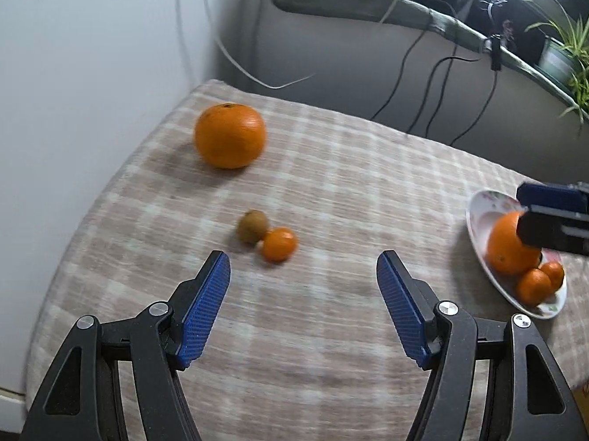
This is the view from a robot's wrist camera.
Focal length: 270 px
Does the small orange at (279,244) have a width smaller than 1 cm?
a) No b) Yes
a
Does the kiwi measure less than 1.2 cm in width?
a) No b) Yes
a
